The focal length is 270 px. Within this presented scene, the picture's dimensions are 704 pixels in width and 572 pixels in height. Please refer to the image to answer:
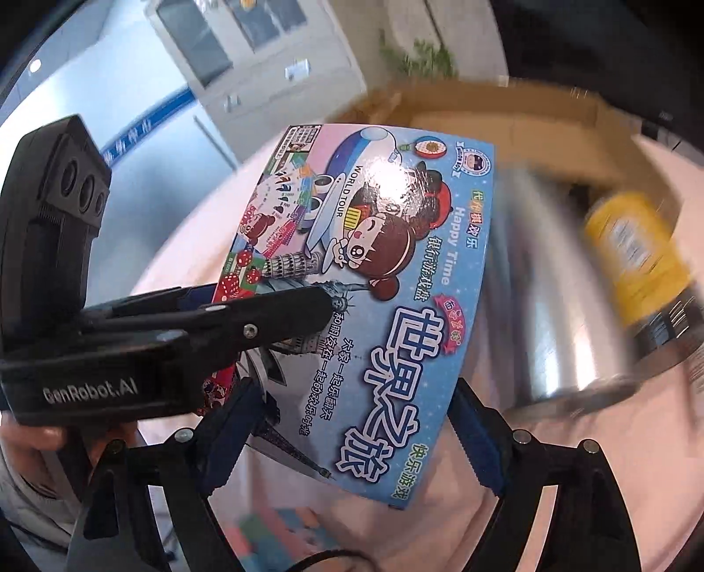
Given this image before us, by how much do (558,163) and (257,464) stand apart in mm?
490

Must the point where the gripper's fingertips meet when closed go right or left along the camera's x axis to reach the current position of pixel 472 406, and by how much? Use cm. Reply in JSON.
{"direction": "right", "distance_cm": 4.3}

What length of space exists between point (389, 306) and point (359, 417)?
0.049 m

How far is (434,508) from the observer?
0.136 metres

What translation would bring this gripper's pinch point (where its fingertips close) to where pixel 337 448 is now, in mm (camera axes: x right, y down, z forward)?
(-8, 26, -22)

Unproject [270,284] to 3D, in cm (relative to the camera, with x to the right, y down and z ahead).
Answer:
(-4.0, -1.1, 12.9)

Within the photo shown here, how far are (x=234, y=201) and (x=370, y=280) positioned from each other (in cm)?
51.7

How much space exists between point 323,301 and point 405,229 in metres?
0.048

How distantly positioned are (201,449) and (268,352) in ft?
0.206

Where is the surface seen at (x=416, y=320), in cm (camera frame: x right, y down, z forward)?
(2.6, 0.6, 10.7)

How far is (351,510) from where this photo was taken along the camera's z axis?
15.3cm

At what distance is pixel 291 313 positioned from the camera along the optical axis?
0.106 meters

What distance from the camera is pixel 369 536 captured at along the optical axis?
0.450 feet

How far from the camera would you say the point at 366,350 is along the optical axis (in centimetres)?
11.1

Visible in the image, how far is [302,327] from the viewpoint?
10.9 cm

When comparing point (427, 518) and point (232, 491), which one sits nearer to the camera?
point (427, 518)

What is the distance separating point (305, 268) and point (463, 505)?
0.176 m

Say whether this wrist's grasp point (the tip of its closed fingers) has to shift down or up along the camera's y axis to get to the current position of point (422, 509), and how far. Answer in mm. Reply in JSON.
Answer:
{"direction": "down", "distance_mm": 99}

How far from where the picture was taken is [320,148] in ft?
0.452

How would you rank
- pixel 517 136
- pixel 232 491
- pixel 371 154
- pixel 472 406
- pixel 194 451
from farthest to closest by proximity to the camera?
pixel 517 136 → pixel 232 491 → pixel 371 154 → pixel 472 406 → pixel 194 451

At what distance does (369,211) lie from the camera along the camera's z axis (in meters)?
0.121

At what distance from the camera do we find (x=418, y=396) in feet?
0.333

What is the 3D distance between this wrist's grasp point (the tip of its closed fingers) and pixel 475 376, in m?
0.096

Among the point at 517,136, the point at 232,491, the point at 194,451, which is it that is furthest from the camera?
the point at 517,136

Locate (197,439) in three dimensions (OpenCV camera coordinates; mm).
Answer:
(-49, 42, 67)
